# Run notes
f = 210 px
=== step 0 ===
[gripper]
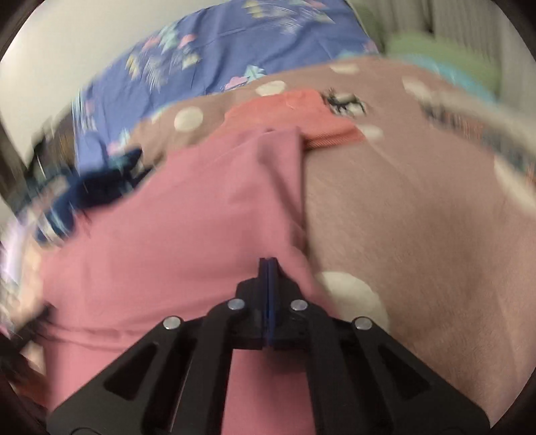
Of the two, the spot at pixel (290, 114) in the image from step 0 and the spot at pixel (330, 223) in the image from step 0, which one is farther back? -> spot at pixel (290, 114) in the image from step 0
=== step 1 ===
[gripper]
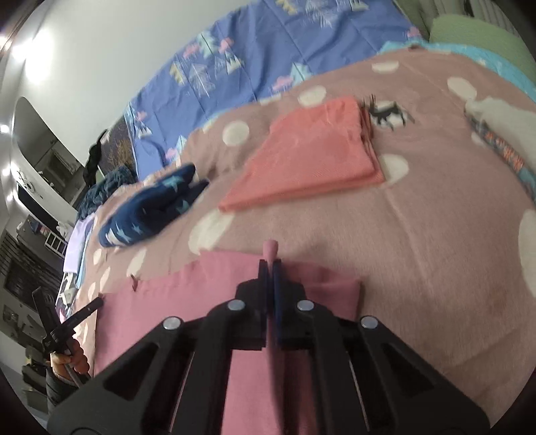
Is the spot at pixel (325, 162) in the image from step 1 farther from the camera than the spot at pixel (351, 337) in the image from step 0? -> yes
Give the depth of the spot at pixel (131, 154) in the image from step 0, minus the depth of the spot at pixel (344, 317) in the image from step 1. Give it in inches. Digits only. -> 9.1
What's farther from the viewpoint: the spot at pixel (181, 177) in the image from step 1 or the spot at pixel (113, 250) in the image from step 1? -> spot at pixel (113, 250) in the image from step 1
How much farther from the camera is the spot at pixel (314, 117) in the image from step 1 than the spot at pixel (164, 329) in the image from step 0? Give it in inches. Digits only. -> 11.2
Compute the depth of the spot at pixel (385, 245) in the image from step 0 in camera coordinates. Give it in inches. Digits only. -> 3.4
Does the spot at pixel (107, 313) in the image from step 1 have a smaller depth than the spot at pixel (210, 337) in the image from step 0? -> no
